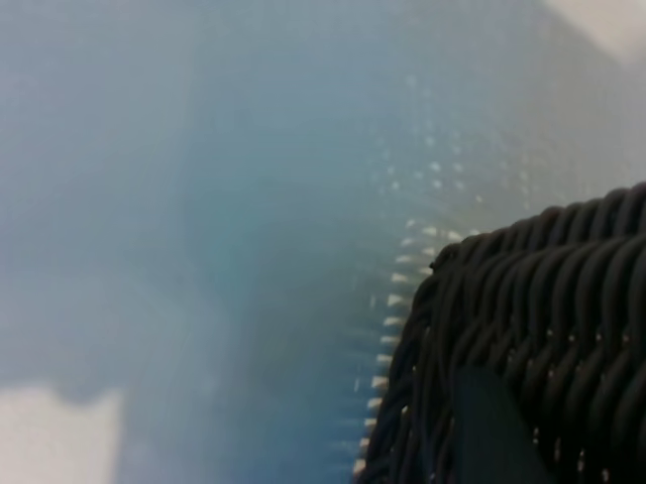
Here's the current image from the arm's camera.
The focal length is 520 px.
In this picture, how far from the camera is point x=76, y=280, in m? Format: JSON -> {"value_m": 0.097}
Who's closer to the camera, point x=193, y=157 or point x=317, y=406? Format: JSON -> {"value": "point x=193, y=157"}
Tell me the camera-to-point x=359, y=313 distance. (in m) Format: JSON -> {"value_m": 0.143}
